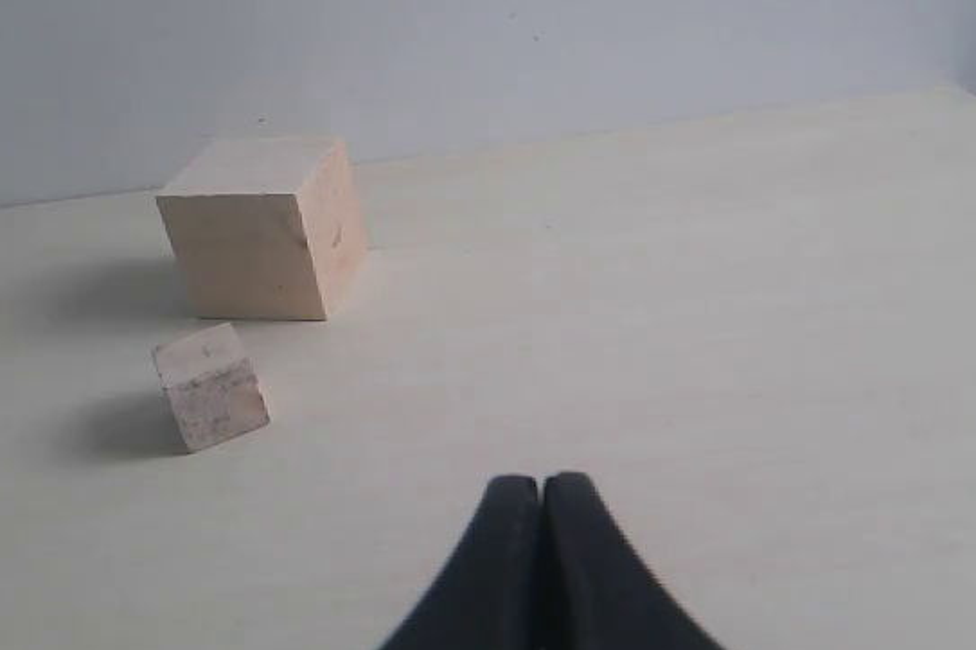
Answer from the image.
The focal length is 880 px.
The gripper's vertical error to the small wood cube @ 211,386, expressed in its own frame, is 4.0 in down.
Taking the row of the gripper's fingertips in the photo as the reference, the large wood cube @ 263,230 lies above it.
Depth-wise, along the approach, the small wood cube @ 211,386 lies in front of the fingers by 9.9 in.
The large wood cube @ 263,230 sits 14.6 in from the gripper's fingertips.
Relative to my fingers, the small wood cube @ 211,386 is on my left.
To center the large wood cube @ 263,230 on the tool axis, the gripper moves 5.3 in left and 2.2 in down.
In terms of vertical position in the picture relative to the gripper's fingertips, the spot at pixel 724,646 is further down.
